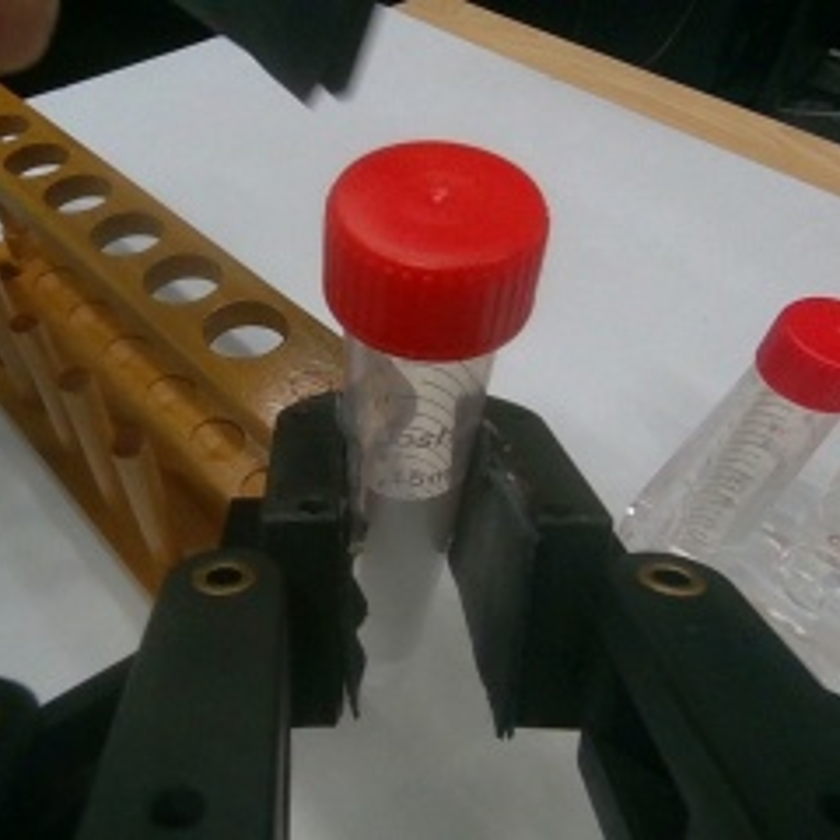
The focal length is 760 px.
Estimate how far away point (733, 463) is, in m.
0.167
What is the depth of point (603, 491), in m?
0.270
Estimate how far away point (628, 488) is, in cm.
27.2
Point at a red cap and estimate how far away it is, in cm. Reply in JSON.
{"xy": [435, 215], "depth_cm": 5.7}
